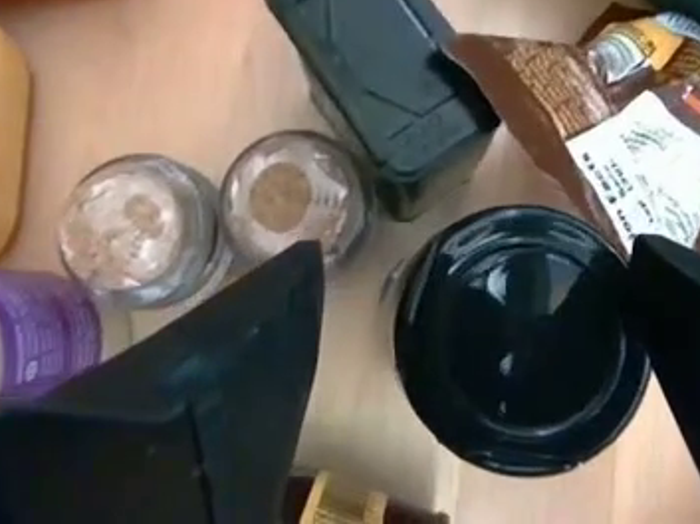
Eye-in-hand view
Prompt: The upright black-lidded jar: how wide (centimeters)?
Response: 3.9 cm

Prompt: quick check: the brown packet or the flat black tin closer to cam?
Response: the flat black tin

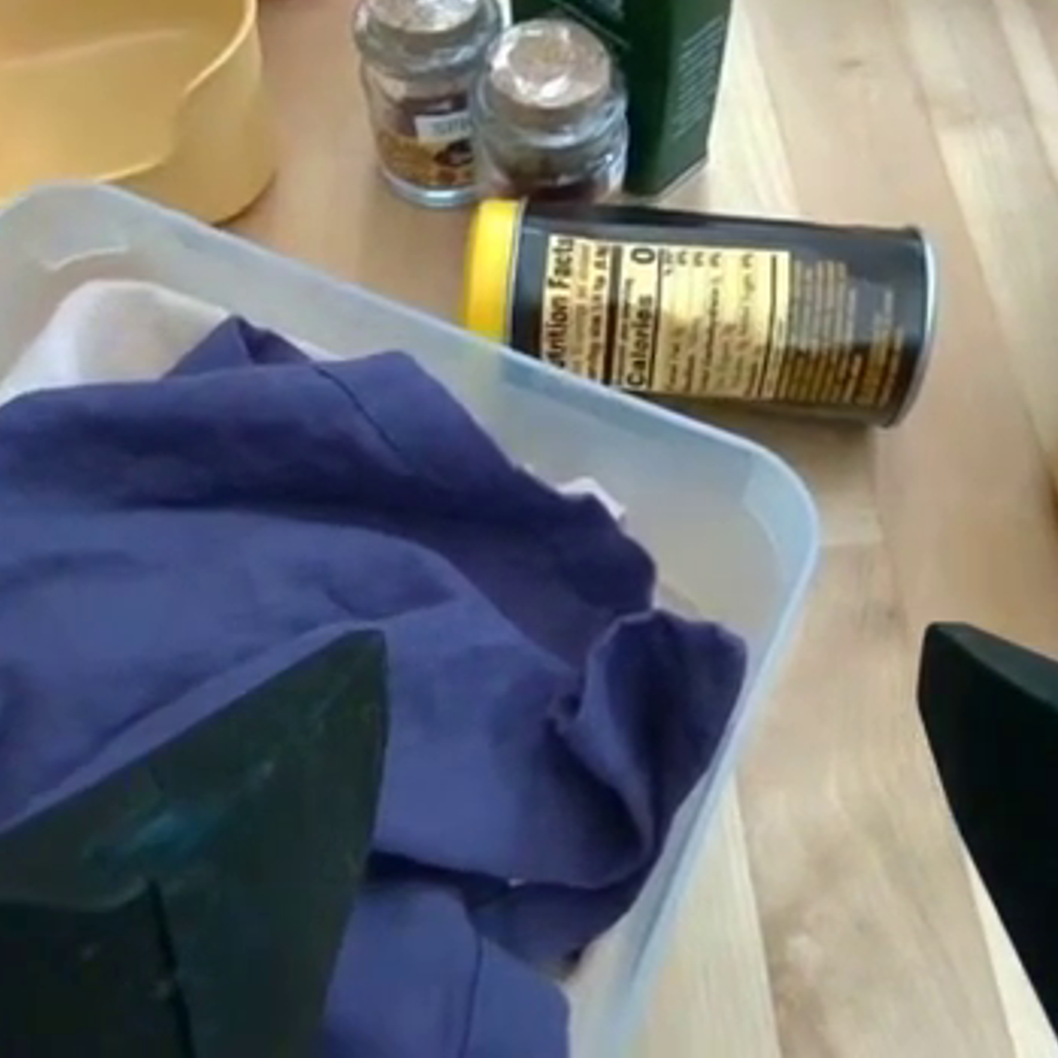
Prompt: The yellow-lidded jar: how wide (centimeters)?
Response: 4.5 cm

Prompt: quick check: the purple cloth or the yellow-lidded jar closer to cam?
Response: the purple cloth

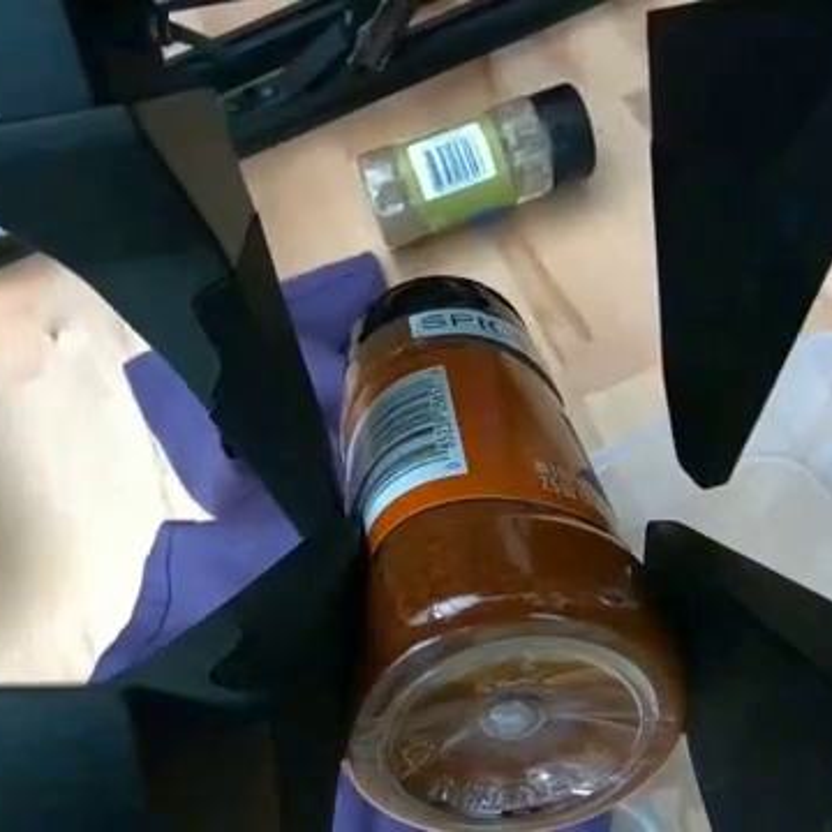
Prompt: The yellow label: how wide (centimeters)?
Response: 4.4 cm

Prompt: quick check: the brown spice jar or the yellow label closer to cam?
Response: the brown spice jar

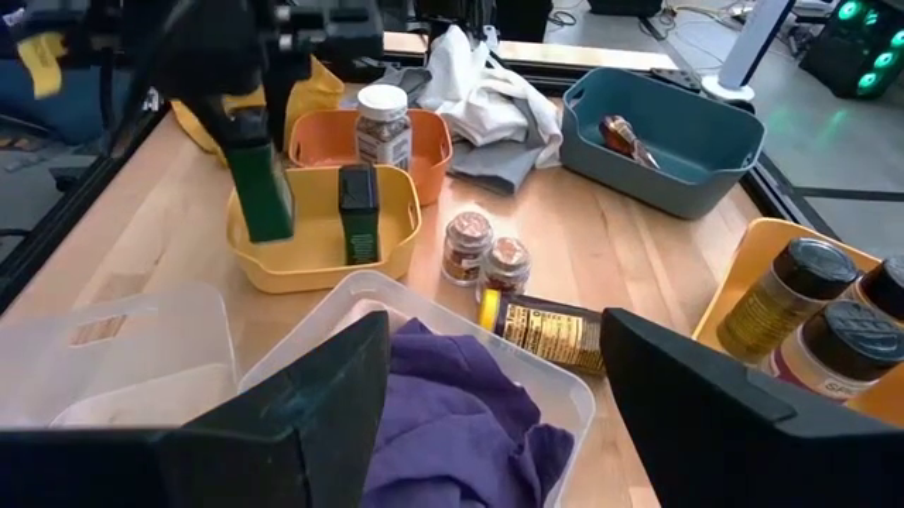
Prompt: The white-lidded jar: how wide (centimeters)?
Response: 5.1 cm

Prompt: quick check: the orange tray or the white-lidded jar closer to cam?
Response: the white-lidded jar

